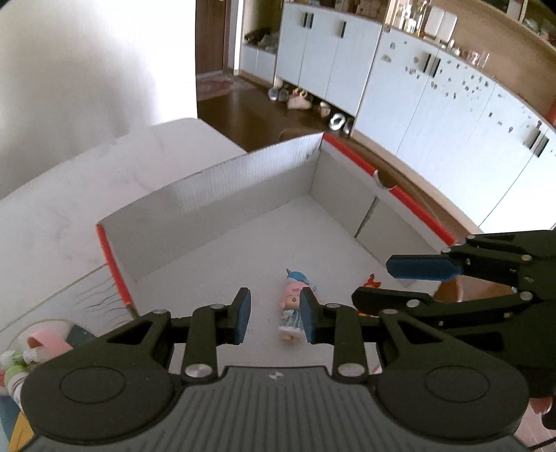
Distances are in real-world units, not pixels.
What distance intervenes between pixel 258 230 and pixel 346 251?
4.58 inches

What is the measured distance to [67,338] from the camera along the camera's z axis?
20.7 cm

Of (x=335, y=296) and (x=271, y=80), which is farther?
(x=271, y=80)

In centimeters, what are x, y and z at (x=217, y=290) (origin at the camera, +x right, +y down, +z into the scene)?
(-6.4, 6.3, 27.6)

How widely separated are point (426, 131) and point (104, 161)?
1.728 m

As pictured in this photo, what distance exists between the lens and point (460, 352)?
56mm

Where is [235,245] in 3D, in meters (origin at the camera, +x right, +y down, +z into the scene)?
(-0.049, 0.016, 0.315)

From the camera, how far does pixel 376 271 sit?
31.3cm

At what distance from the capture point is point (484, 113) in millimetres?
1021

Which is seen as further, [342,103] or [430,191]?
[342,103]

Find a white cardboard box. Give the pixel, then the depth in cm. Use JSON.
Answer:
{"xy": [222, 195], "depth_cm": 27.5}

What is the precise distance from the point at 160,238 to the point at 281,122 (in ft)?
6.418

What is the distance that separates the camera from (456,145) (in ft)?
4.181

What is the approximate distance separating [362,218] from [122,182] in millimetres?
365

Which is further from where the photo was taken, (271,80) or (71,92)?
(271,80)

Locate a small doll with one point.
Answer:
(294, 301)

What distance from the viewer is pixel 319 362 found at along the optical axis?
9.38 inches

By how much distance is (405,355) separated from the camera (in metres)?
0.062

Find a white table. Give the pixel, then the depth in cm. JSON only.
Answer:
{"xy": [69, 209], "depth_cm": 31.8}

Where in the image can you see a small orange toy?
(371,280)

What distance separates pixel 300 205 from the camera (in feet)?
1.209
